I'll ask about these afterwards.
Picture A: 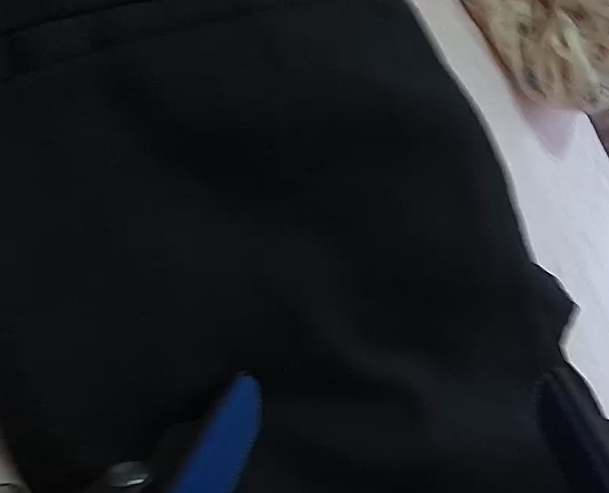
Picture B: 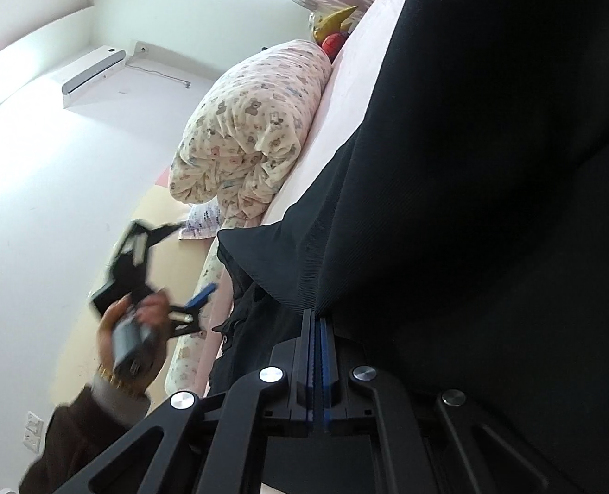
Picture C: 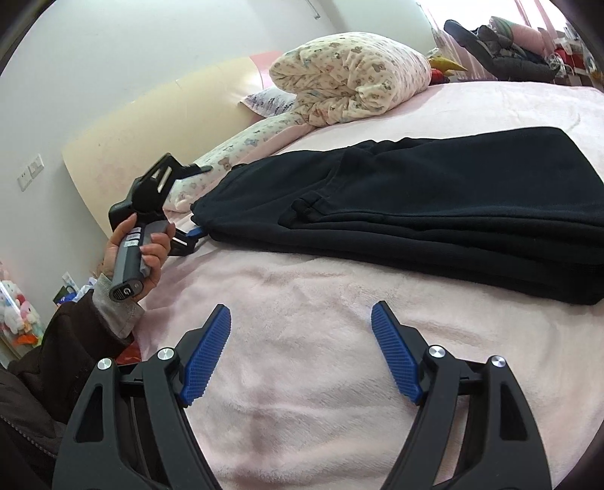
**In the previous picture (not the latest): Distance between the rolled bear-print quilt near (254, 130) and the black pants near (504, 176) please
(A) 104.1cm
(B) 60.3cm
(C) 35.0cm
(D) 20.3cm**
B

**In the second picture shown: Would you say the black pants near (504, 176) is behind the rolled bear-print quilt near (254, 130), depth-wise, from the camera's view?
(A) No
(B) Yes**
A

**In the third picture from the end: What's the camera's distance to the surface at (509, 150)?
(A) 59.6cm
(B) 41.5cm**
B

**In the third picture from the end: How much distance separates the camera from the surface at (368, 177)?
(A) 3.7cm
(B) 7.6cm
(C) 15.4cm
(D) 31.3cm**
C

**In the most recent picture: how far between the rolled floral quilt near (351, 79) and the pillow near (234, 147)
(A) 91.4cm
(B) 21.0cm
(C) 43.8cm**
C

